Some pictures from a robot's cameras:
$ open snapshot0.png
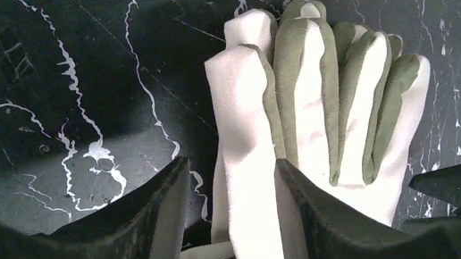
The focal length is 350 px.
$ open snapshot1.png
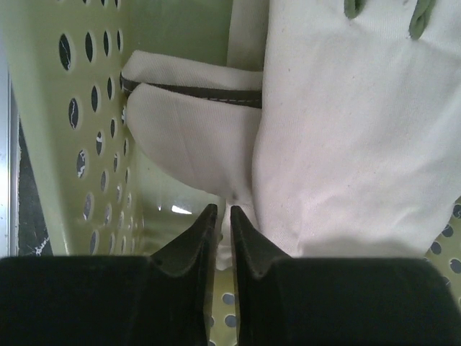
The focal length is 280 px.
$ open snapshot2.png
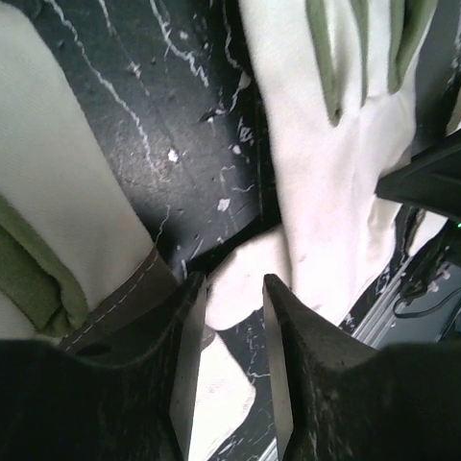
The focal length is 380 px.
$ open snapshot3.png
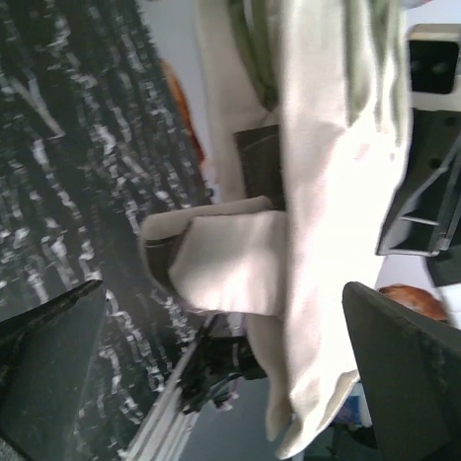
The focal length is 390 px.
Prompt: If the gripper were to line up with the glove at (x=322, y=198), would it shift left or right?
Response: I'd say right.

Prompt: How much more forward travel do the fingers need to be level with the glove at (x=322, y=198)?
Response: 1.3 in or so.

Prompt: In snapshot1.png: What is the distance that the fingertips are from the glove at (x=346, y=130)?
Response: About 2.9 in straight-line.

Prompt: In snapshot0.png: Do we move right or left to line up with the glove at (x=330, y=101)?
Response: From what I can see, right.

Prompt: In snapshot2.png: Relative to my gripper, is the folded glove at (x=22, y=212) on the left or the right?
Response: The folded glove at (x=22, y=212)? left.

